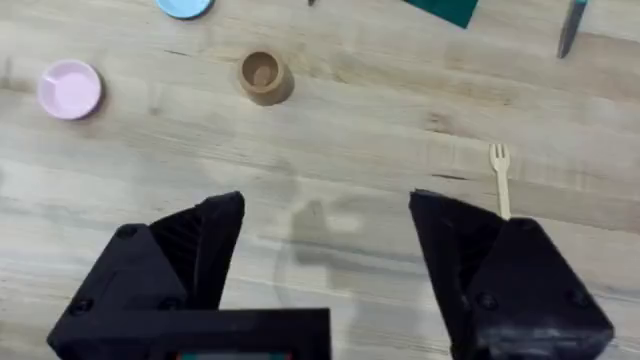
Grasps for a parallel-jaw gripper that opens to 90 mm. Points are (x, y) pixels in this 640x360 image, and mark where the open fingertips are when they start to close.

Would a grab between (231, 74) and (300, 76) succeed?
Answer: Yes

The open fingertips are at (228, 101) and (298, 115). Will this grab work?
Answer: No

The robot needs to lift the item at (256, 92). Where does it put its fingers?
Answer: [[234, 88], [294, 71]]

